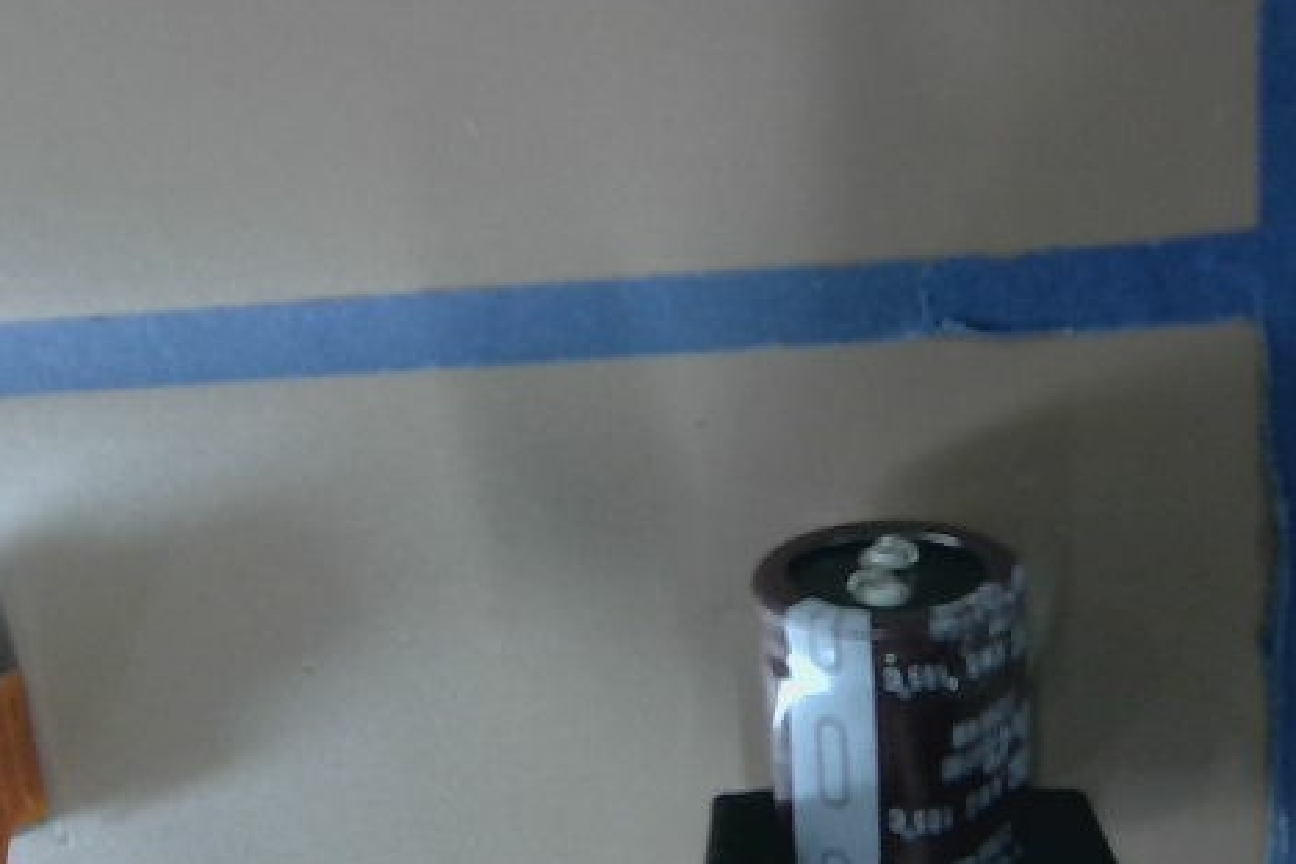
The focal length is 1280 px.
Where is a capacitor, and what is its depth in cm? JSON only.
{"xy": [895, 630], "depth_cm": 12.8}
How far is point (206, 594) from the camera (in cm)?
17.7
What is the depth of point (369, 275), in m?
0.16
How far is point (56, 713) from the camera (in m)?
0.19
